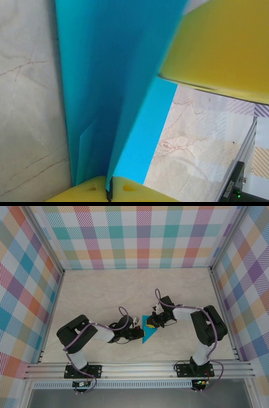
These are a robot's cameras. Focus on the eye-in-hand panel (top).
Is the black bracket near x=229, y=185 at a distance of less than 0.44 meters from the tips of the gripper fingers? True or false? True.
